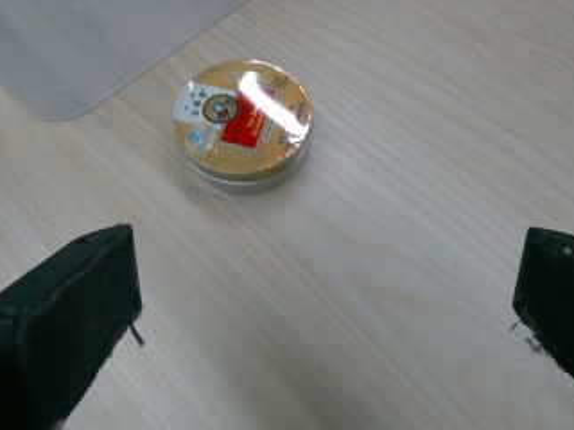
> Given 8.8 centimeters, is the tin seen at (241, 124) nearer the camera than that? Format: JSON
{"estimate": false}
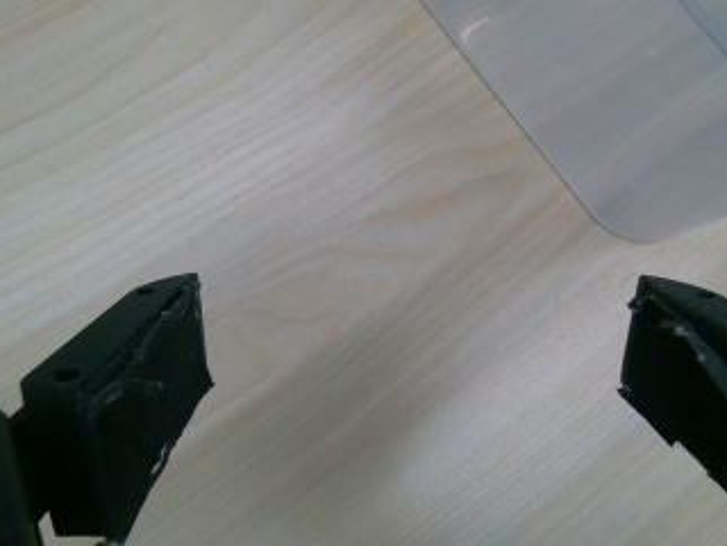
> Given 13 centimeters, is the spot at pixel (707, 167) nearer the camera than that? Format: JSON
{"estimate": false}
